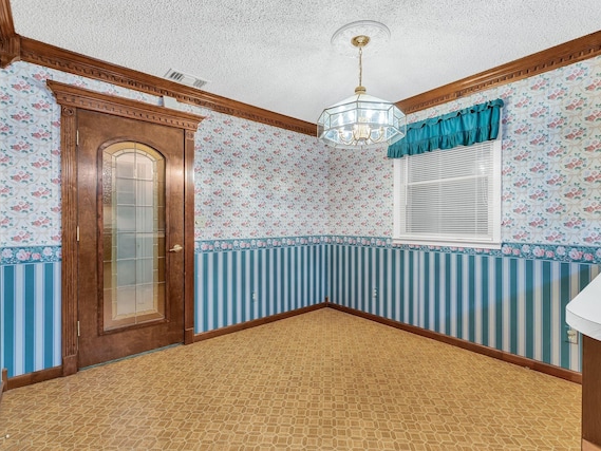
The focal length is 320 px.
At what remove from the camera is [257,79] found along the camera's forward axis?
10.6 feet

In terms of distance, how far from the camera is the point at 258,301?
4.06 metres

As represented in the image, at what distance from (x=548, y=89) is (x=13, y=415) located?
185 inches

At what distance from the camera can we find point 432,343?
340 cm

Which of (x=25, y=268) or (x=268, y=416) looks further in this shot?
(x=25, y=268)

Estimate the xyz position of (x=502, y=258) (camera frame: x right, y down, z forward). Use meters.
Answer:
(1.89, 0.31, 3.02)

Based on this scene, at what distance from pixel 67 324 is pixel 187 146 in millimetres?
1945

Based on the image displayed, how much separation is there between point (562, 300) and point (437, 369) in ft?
3.79

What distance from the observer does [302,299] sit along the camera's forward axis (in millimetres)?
4558

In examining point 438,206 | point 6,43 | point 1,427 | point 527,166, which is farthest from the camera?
point 438,206

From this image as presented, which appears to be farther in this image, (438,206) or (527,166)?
(438,206)

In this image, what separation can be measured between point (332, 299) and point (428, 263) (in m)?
1.66

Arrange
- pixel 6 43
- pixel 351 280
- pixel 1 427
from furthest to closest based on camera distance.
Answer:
pixel 351 280, pixel 6 43, pixel 1 427

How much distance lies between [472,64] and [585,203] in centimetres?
149

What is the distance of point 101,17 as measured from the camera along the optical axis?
7.49ft

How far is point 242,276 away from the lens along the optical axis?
391cm

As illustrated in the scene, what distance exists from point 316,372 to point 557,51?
3.31 m

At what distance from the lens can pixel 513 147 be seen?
2.96 meters

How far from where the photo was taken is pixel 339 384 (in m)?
2.55

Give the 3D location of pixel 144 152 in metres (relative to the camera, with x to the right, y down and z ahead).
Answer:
(-1.51, -0.70, 3.15)

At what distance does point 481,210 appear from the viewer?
3.23m

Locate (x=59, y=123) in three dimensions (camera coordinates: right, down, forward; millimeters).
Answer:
(-1989, -846, 2700)

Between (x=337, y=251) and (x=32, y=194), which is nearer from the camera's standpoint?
(x=32, y=194)
